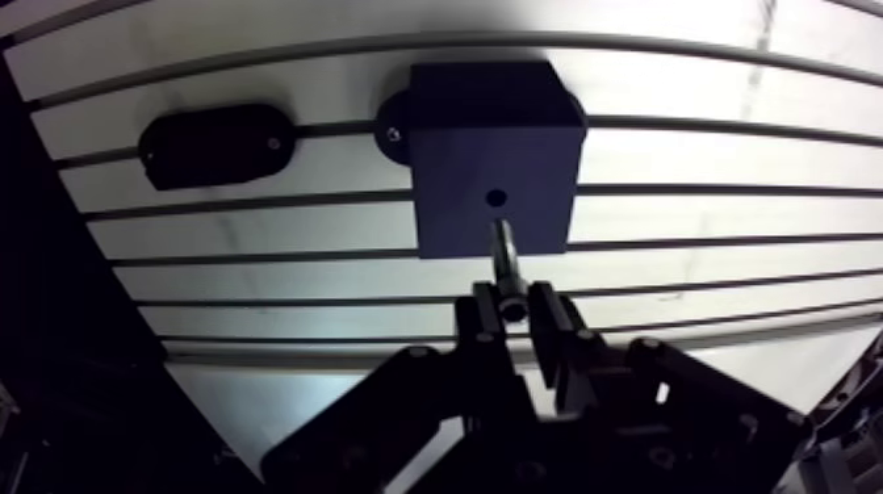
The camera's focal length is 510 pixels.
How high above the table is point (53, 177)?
0.0 cm

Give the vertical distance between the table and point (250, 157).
1.6 cm

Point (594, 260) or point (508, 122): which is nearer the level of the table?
point (594, 260)

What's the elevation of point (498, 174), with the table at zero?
7.0 cm

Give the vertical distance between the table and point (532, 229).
7.0 cm

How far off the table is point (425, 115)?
5.7 cm

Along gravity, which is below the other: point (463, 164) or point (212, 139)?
point (212, 139)

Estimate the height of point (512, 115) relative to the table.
6.0 cm

